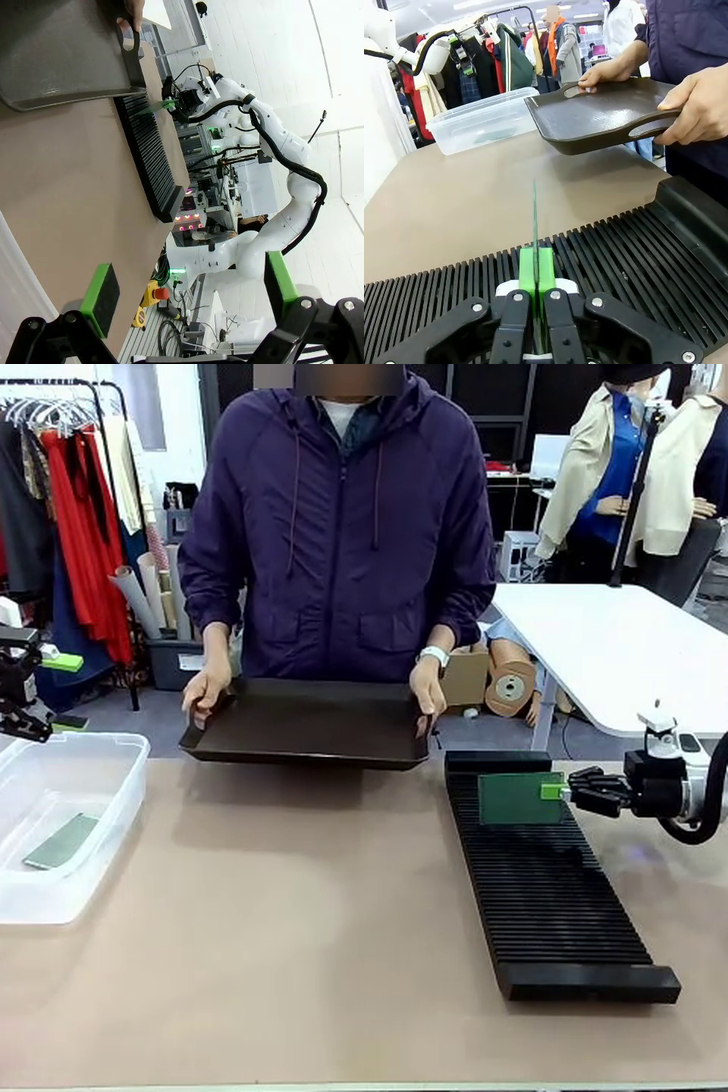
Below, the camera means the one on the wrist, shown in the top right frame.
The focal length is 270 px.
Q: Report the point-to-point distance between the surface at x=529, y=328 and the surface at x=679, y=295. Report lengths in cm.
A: 15.2 cm
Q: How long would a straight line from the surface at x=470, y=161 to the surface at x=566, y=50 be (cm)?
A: 273.2 cm
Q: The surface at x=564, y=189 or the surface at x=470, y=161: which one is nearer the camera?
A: the surface at x=564, y=189
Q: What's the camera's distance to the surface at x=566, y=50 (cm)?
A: 291.4 cm
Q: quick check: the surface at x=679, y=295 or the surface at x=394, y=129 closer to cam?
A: the surface at x=679, y=295
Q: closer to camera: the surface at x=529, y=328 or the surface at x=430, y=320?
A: the surface at x=529, y=328
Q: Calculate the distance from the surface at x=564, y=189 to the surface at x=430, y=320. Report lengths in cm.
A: 26.7 cm
